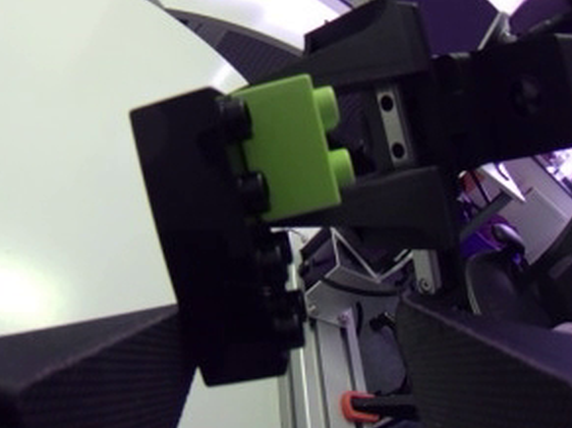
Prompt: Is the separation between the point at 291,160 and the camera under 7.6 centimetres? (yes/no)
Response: No

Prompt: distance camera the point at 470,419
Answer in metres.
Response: 0.081 metres

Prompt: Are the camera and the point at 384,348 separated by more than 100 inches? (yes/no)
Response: No

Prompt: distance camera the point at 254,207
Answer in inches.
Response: 3.6 inches

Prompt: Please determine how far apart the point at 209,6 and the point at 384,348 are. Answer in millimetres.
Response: 1382 millimetres

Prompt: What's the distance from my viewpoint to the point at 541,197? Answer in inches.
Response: 113.9 inches

